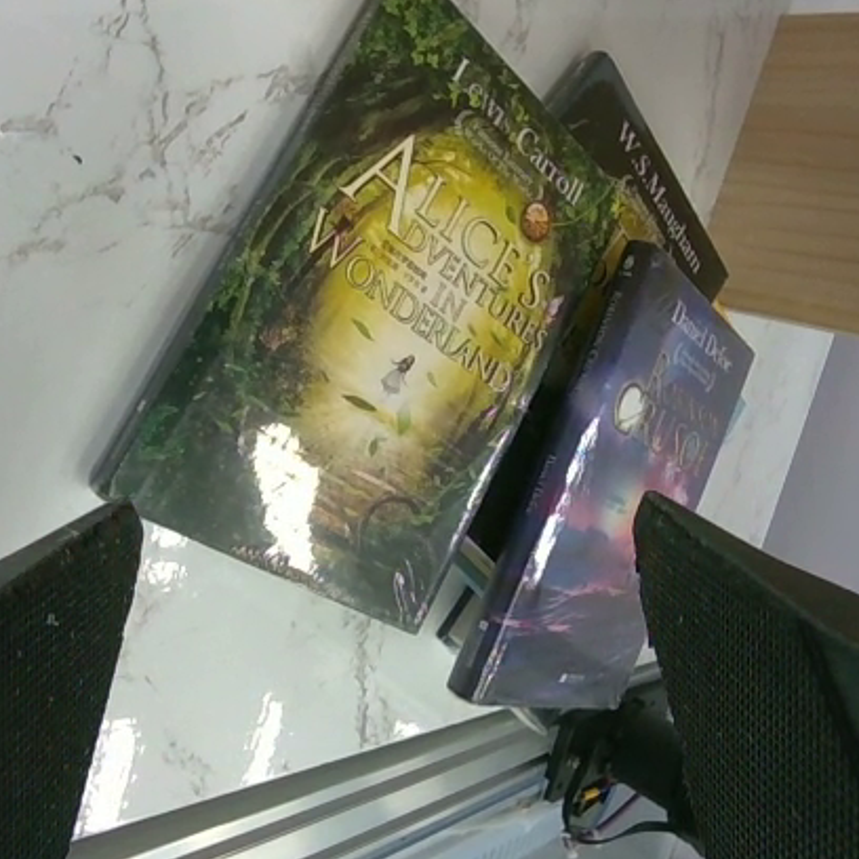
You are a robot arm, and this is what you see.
Which has fewer pixel columns between it and the image's left edge: the green-gold book at (321, 426) or the dark blue book at (653, 396)?
Answer:
the green-gold book
Dragging the mouse pointer from the dark blue book at (653, 396) to the green-gold book at (321, 426) in this image, which way would it move, right or left?
Answer:
left
